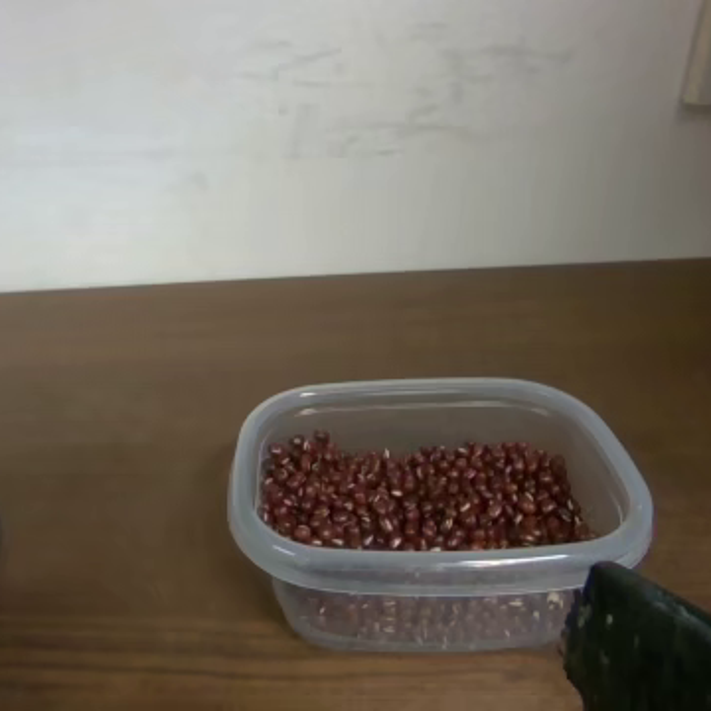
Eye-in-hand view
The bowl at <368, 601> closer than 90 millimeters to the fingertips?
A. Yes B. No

B

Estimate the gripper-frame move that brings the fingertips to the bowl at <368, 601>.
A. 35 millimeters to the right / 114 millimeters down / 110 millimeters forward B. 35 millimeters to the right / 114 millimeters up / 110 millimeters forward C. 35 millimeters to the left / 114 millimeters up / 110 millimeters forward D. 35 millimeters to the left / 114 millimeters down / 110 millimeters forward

A

